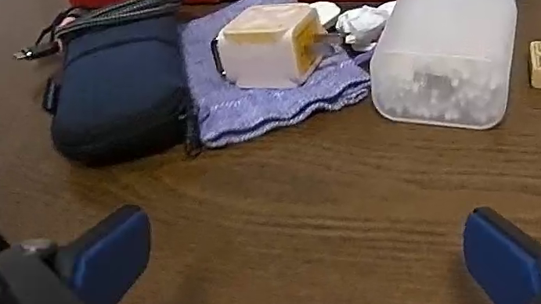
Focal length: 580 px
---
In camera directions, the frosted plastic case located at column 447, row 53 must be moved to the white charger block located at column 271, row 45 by 81 mm to the left, 5 mm up and 32 mm forward.
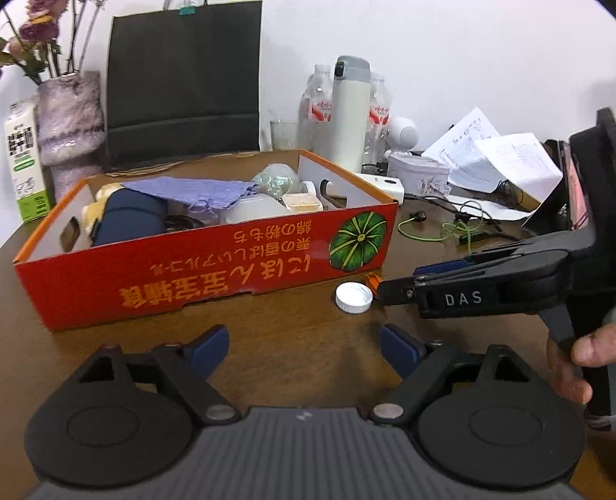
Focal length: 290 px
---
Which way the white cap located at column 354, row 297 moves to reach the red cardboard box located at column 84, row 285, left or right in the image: left.
